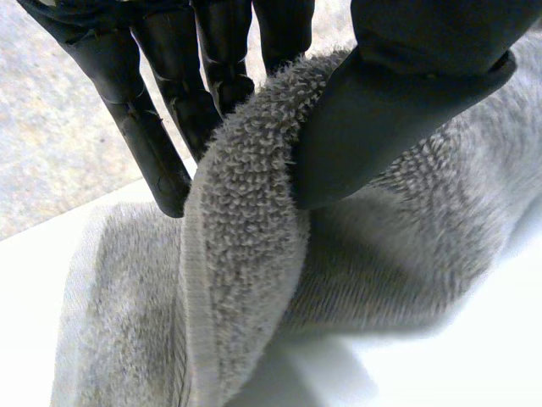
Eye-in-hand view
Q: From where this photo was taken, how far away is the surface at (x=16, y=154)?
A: 23.0 inches
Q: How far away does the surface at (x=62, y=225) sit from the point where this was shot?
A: 22.3 inches
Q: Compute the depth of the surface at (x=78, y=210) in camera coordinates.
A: 24.7 inches
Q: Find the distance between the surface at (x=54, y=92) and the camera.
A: 23.1 inches
